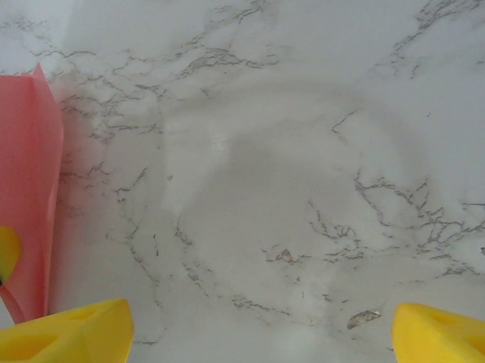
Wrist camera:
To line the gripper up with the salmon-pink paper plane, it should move 16.9 cm to the left and 2.0 cm up.
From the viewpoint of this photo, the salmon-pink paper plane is 23.1 cm away.
